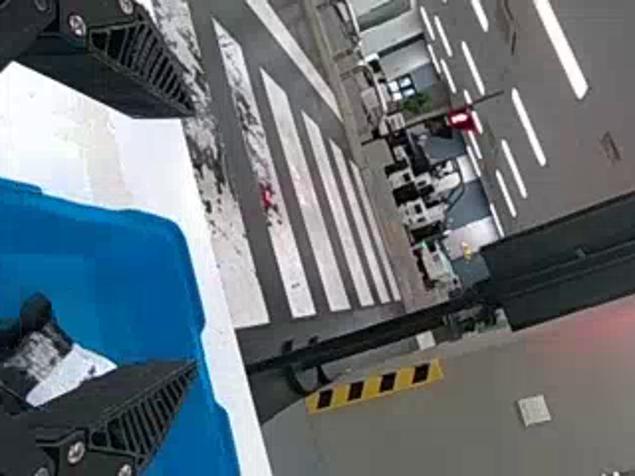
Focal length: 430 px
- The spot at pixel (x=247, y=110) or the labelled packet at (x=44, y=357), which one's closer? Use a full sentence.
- Between the labelled packet at (x=44, y=357) and the spot at pixel (x=247, y=110), the lens is nearest to the labelled packet at (x=44, y=357).
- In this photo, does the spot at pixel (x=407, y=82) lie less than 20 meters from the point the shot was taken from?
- yes
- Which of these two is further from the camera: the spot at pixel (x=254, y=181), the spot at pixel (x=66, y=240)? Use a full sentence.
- Out of the spot at pixel (x=254, y=181) and the spot at pixel (x=66, y=240), the one further from the camera is the spot at pixel (x=254, y=181).
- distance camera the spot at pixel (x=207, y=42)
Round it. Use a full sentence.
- Looking through the camera, the spot at pixel (x=207, y=42) is about 3.0 meters away.
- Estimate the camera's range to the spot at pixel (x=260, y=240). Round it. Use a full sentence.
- The distance from the camera to the spot at pixel (x=260, y=240) is 2.7 meters.
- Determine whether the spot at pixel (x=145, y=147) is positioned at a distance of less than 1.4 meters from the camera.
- yes
